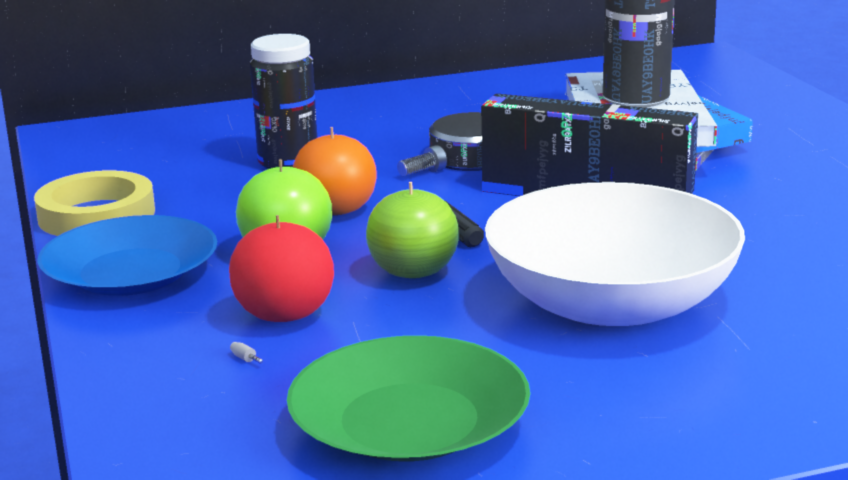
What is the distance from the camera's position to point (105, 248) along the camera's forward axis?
1.207 m

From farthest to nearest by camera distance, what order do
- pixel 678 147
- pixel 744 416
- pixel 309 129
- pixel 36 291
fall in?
pixel 36 291 > pixel 309 129 > pixel 678 147 > pixel 744 416

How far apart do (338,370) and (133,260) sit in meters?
0.292

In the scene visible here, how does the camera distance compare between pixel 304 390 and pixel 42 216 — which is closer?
pixel 304 390

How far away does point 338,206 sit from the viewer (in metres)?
1.251

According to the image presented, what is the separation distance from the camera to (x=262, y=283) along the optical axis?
3.421 feet

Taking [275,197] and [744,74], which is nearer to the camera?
[275,197]

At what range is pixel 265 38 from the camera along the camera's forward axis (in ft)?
4.485

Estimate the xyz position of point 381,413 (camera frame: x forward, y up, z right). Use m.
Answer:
(0.946, -0.117, -0.029)

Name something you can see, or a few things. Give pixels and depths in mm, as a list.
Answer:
- bolt (424,161): 1357 mm
- plate (127,253): 1203 mm

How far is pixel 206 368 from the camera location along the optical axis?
3.344 feet

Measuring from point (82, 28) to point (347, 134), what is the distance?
0.337 metres

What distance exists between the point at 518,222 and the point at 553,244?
0.037 meters

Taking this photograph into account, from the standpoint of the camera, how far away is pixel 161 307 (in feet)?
3.654

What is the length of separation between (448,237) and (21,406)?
1.912m

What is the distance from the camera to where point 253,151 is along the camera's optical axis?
1.442 m

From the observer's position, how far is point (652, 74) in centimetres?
134.2

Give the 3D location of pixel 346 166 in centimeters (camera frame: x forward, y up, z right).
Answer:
(123.9, 6.5, -6.8)
